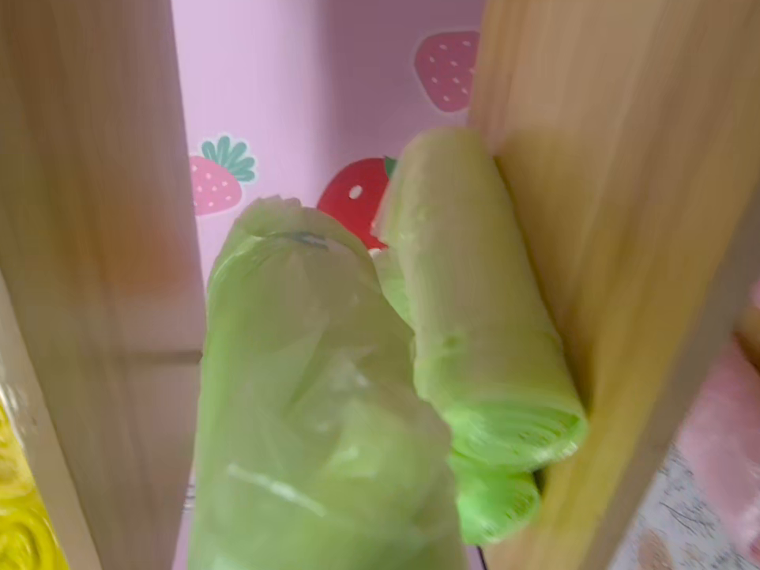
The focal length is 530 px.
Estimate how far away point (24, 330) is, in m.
0.125
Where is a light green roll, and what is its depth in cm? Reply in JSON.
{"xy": [489, 364], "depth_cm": 17.0}
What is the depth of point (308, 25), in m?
0.410
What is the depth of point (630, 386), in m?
0.154
